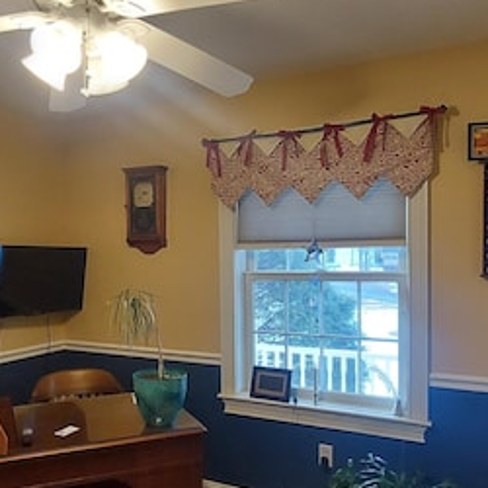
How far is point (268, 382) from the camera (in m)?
3.027
